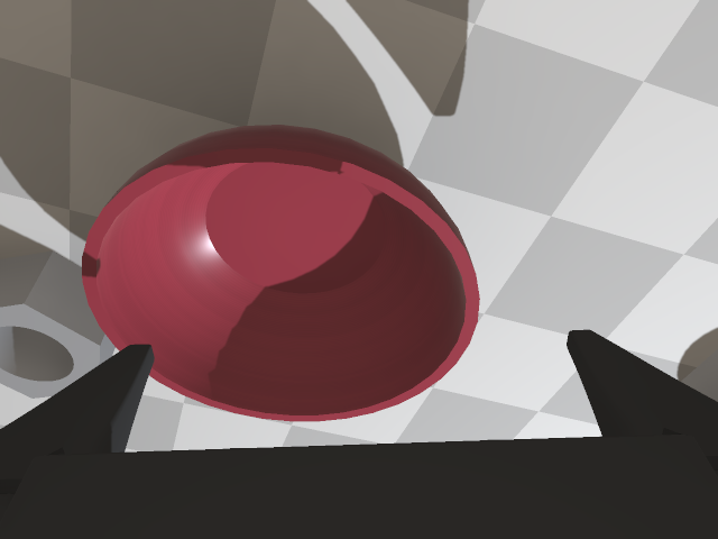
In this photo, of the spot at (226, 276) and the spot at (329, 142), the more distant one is the spot at (226, 276).
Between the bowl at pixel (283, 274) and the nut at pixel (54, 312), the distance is 6.1 centimeters.
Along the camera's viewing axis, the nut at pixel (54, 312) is 17.2 centimeters out.
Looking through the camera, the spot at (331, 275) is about 17.8 centimeters away.
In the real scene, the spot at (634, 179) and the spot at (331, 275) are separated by 8.1 centimeters, point to point.
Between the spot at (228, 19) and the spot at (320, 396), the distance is 9.9 centimeters.
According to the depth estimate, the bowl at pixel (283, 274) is 17.9 centimeters from the camera.
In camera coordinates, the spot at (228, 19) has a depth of 13.4 centimeters.
